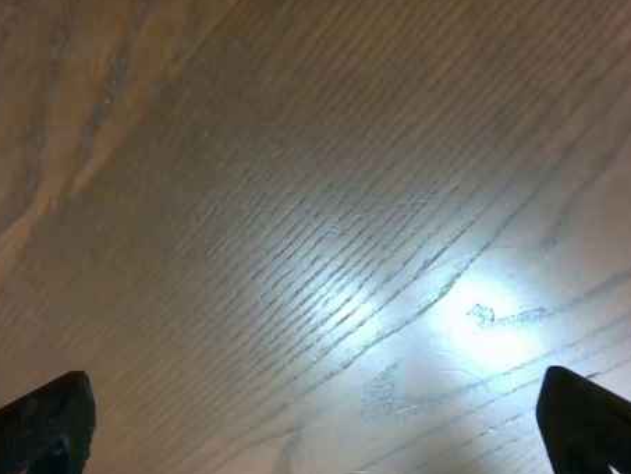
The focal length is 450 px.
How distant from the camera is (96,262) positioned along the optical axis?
23.0 cm

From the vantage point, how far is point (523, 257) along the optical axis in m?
0.222

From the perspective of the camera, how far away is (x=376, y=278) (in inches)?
9.01

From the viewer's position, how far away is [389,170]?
0.678 feet

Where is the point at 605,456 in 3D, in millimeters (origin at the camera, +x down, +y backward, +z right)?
(36, -74, 48)

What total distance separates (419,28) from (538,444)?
0.244 metres

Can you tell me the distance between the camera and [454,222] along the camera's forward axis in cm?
21.6

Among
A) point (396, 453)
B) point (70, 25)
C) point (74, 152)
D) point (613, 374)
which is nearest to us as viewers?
point (70, 25)

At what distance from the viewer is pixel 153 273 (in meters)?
0.232

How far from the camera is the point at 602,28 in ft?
0.594

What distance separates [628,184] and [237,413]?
0.237 m

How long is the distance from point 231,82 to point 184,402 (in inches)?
7.23

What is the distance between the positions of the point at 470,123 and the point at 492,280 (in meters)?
0.080

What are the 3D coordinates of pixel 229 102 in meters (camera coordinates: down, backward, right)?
(-0.059, -0.197, -0.038)

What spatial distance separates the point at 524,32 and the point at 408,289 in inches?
4.91

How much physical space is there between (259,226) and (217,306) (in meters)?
0.052

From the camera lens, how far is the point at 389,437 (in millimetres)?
271

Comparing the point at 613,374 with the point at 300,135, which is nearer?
the point at 300,135

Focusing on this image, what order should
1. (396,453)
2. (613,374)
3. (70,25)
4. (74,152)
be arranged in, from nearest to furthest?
(70,25)
(74,152)
(613,374)
(396,453)

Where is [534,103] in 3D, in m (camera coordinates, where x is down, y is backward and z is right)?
(-0.057, -0.193, 0.093)

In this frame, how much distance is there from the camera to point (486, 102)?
0.636 feet

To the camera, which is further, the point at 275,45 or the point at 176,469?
the point at 176,469

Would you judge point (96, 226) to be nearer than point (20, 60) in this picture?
No
